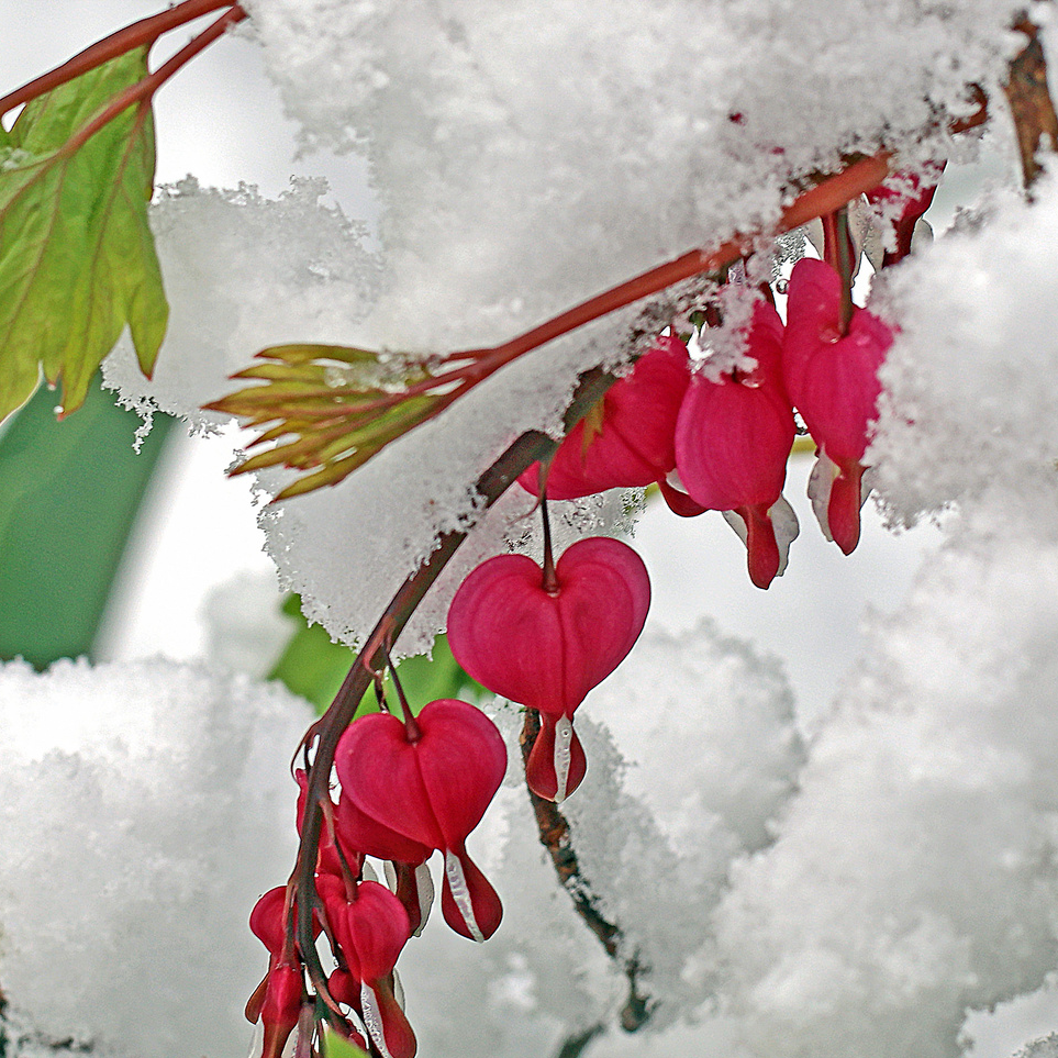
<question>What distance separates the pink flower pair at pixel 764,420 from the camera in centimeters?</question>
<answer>~21.2 cm</answer>
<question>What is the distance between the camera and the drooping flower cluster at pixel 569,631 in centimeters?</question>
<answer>~21.8 cm</answer>
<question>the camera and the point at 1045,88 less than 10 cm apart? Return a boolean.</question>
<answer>False</answer>
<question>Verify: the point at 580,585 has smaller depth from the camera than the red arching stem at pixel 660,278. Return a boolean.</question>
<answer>False</answer>
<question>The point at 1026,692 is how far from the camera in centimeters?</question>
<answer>~18.1 cm</answer>
